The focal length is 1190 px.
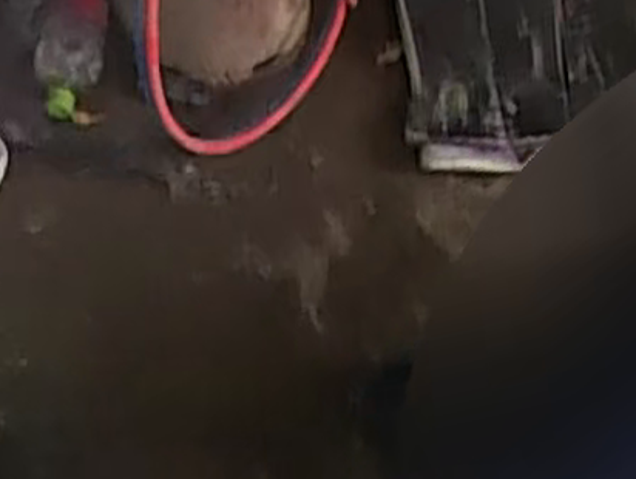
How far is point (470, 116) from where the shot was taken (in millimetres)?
1477

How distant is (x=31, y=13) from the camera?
140.2cm

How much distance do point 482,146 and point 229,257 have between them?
33.9 centimetres

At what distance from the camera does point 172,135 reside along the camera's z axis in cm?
139.1

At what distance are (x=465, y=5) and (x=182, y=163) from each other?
0.40m

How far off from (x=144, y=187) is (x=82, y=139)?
0.09 metres

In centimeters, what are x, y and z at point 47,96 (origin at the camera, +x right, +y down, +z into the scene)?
(-32.9, -17.4, 145.6)

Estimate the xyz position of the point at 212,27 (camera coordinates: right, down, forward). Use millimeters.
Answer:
(-121, -243, 1364)

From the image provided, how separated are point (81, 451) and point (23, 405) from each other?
0.09m

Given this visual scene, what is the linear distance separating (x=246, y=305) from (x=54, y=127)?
0.32m

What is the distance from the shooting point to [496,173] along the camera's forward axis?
57.27 inches

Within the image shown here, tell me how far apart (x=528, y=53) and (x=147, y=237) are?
52.2 cm

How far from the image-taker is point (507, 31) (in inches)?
57.91

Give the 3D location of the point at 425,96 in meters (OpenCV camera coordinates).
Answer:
(0.133, -0.178, 1.472)

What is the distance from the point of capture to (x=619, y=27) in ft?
4.84

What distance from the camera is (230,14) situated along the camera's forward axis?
1358 mm

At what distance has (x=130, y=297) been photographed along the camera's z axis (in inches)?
56.93

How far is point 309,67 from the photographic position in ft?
5.08
